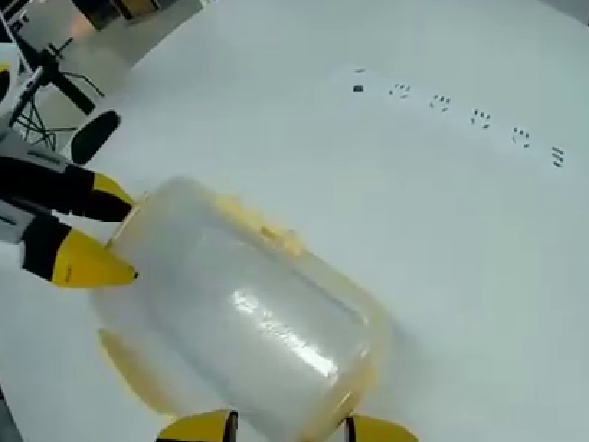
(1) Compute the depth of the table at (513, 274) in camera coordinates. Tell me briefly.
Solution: 0.173m.
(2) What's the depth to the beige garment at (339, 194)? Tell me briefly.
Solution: I can't see the beige garment here.
